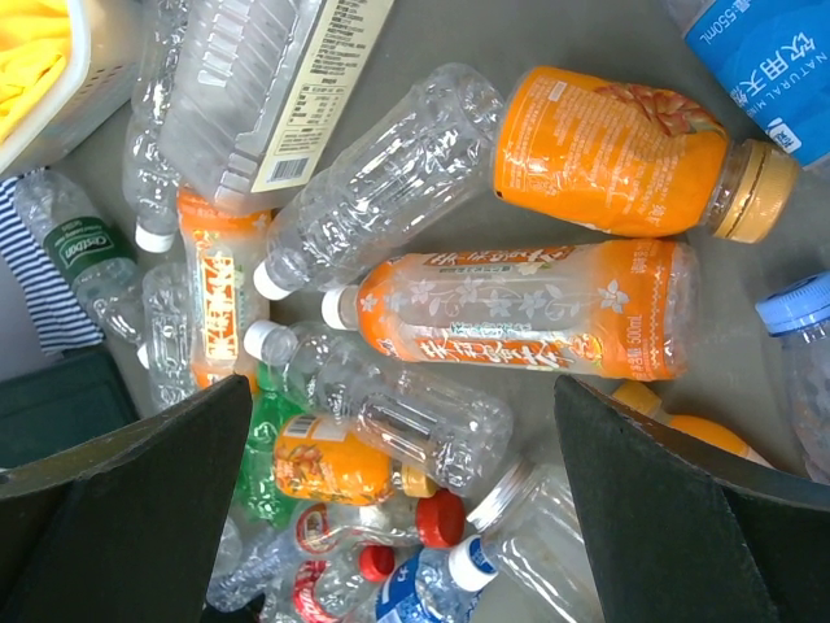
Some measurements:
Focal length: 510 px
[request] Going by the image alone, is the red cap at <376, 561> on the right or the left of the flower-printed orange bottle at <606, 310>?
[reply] left
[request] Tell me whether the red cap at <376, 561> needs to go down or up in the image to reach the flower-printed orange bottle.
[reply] up
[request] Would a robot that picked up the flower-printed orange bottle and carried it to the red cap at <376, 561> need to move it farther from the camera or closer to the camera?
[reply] farther
